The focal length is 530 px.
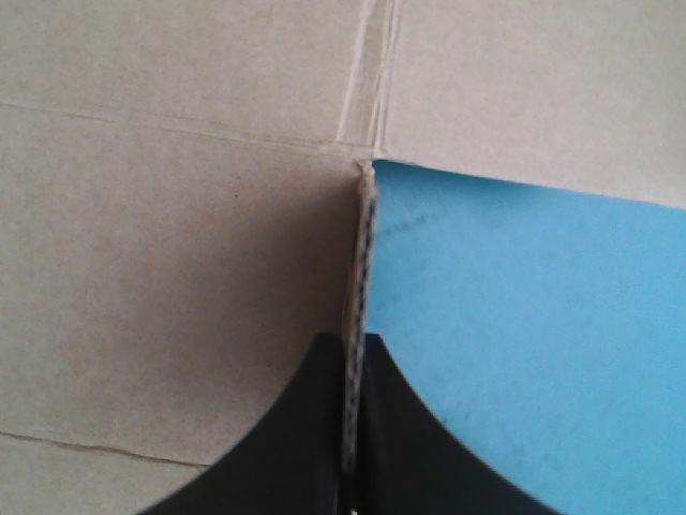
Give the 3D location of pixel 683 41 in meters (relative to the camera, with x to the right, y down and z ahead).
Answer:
(0.131, -0.073, 0.205)

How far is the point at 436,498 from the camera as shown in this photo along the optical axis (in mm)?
62

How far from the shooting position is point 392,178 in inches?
7.77

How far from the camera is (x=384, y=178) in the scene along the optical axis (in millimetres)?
197

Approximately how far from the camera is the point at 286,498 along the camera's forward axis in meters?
0.061

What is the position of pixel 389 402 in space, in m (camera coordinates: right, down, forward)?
(0.008, 0.028, 0.088)

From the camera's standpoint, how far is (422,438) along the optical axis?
78mm

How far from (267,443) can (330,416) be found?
0.013m

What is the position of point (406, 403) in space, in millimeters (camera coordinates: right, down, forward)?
(11, 29, 88)

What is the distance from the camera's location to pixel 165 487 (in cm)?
19.6

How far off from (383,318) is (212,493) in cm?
14.3

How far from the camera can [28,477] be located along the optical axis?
19.1 cm

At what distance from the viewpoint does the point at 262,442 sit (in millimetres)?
76

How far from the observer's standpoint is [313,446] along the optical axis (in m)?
0.075
